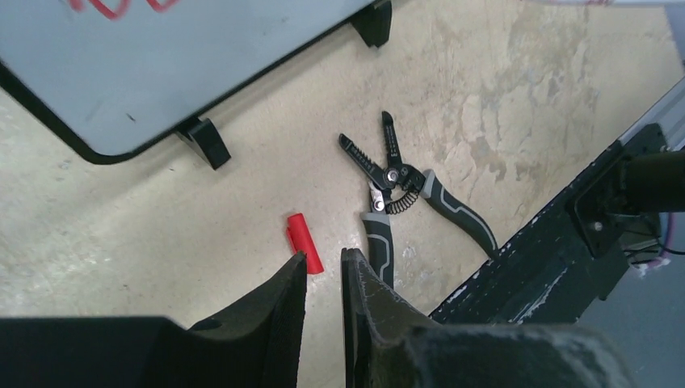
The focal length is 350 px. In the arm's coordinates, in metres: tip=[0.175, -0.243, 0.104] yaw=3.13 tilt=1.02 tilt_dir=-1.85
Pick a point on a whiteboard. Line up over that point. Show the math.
Whiteboard: pixel (127, 62)
Going straight down, the gripper lands at: (280, 249)
Error right in the image ~ -0.082 m
Error up in the image ~ 0.075 m
Image right, in the arm's axes = (cos(yaw), sin(yaw)) = (cos(3.13), sin(3.13)) = (-1.000, 0.012)
Image up, in the arm's axes = (-sin(yaw), cos(yaw)) = (-0.012, -1.000)
Move = error right * image right + error up * image up = -0.082 * (-1.000, 0.012) + 0.075 * (-0.012, -1.000) = (0.081, -0.076) m
Goal = tip + move = (0.175, -0.243) + (0.081, -0.076) = (0.256, -0.319) m
Length of the move = sqrt(0.081**2 + (-0.076)**2) = 0.111 m
Already lined up (within 0.02 m)? 0.111 >= 0.02, so no
